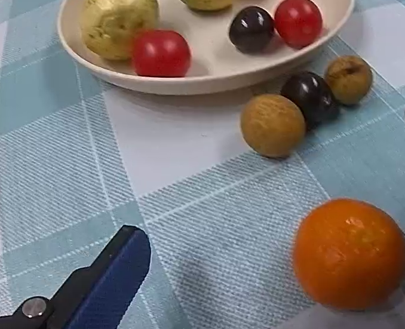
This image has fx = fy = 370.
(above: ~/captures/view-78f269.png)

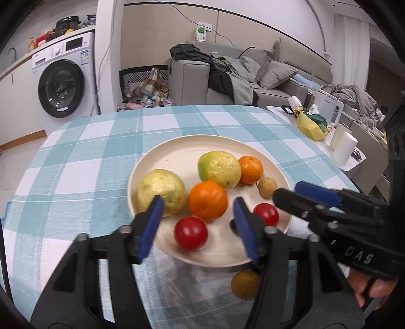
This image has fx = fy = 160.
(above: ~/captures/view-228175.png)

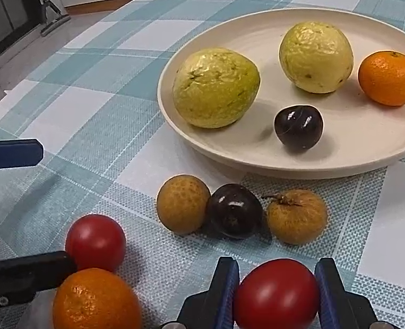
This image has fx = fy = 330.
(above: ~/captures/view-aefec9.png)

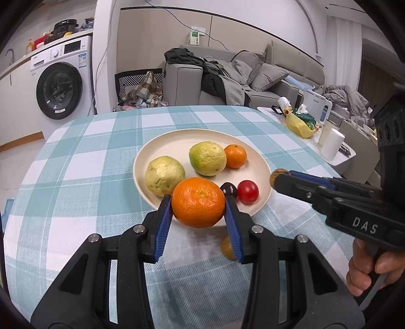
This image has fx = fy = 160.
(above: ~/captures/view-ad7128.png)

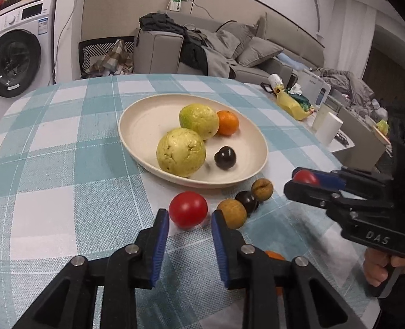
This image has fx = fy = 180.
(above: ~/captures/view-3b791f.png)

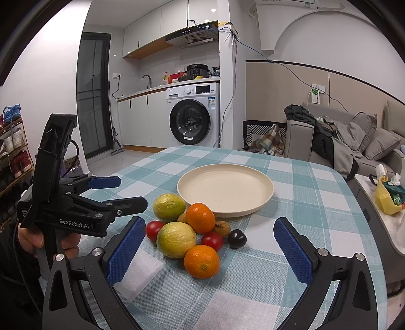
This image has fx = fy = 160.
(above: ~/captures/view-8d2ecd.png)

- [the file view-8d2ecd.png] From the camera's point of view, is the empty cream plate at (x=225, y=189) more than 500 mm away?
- no
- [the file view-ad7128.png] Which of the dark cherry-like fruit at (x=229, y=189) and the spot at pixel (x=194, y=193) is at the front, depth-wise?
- The spot at pixel (x=194, y=193) is the nearer one.
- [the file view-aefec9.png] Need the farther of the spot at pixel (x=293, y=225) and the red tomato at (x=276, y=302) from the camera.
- It would be the spot at pixel (x=293, y=225).
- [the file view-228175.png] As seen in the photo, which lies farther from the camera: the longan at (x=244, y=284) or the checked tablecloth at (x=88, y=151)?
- The checked tablecloth is the more distant one.
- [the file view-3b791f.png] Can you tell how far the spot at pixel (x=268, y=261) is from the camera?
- Close to 68 mm.
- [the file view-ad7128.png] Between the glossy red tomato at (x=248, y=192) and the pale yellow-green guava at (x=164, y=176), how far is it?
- It's about 100 mm.
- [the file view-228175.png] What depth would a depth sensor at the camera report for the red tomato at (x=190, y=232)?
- Depth: 119 mm.
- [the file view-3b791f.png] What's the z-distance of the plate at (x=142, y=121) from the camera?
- Estimated at 241 mm.
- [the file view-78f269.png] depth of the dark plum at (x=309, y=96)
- Roughly 160 mm from the viewpoint.
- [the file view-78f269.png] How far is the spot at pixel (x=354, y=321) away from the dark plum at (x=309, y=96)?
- That's roughly 100 mm.
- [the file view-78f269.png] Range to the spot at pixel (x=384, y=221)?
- 111 mm, roughly.
